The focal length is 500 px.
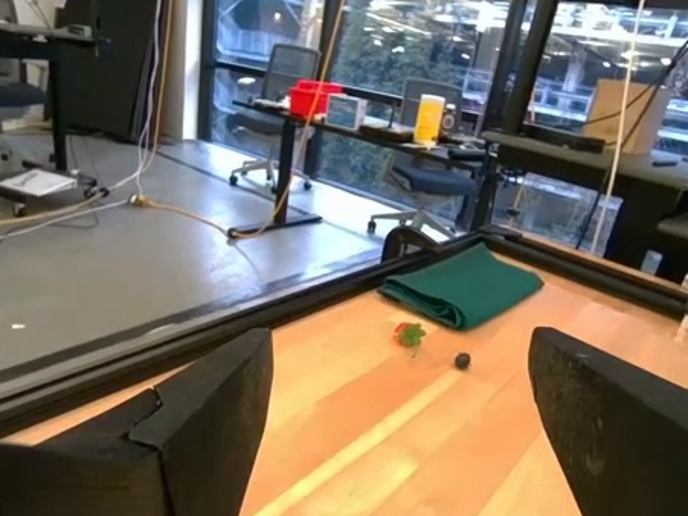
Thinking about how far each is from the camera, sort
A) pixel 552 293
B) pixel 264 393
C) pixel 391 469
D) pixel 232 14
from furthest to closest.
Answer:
pixel 232 14 > pixel 552 293 > pixel 391 469 > pixel 264 393

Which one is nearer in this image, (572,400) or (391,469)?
(572,400)

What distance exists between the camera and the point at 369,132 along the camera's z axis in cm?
232.8

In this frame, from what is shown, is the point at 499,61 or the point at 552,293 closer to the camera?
the point at 552,293

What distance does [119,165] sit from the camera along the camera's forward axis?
12.380 ft

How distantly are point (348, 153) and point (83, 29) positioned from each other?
75.25 inches

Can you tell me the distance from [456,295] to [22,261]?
90.99 inches

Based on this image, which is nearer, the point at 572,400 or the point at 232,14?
the point at 572,400

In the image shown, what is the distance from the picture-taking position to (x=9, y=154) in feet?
10.72

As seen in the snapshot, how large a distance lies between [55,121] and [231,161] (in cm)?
160.1

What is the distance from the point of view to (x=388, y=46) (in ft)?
11.86

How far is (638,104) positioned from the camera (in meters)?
1.13

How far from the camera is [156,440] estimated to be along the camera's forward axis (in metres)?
0.06

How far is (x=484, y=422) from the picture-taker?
0.39 metres

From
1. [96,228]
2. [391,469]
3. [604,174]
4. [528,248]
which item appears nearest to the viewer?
[391,469]

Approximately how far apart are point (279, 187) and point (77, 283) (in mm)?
1383

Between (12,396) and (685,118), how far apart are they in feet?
10.46

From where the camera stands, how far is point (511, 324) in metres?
0.56

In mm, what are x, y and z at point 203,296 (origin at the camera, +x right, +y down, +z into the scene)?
(-630, 176, 2226)

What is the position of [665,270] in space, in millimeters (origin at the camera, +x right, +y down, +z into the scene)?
(629, 26, 948)

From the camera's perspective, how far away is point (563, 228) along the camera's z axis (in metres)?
2.95

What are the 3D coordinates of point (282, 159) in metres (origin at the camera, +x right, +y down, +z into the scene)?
(-0.371, -0.599, 3.039)

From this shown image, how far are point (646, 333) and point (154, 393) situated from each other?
66.6 cm
